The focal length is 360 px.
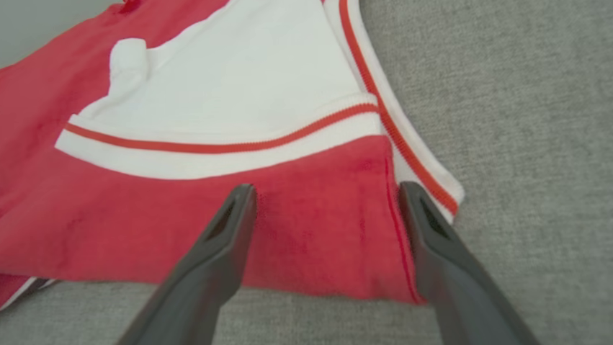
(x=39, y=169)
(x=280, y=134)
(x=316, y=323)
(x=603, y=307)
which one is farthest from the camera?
(x=39, y=169)

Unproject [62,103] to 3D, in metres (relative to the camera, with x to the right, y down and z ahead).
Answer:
(-0.150, -0.042, 0.217)

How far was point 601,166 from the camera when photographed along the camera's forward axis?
0.093 metres

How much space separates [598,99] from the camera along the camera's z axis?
0.332ft

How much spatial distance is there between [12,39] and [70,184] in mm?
909

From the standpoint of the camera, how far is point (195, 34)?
7.35 inches

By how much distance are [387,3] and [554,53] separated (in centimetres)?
7.3

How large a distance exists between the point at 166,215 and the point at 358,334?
8.0cm

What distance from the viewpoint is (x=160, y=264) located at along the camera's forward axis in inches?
5.13

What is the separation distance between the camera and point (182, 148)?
0.471ft

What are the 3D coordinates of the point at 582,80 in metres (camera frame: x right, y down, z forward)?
(0.085, -0.028, 0.106)

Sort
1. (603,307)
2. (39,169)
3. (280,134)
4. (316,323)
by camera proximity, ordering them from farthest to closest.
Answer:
(39,169) → (280,134) → (316,323) → (603,307)

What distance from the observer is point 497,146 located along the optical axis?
0.107 meters

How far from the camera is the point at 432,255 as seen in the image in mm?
80

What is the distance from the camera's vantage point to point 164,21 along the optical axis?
8.54 inches

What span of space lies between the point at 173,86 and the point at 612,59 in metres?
0.170

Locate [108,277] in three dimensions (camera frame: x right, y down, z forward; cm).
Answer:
(-7.9, 4.2, 14.4)

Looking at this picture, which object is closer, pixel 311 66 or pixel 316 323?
pixel 316 323

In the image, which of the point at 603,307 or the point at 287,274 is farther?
the point at 287,274

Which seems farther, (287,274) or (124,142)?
(124,142)

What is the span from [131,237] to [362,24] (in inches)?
4.89

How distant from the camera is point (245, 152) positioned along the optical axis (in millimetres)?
130

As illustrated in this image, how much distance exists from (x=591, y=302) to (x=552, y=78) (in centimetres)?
6.8
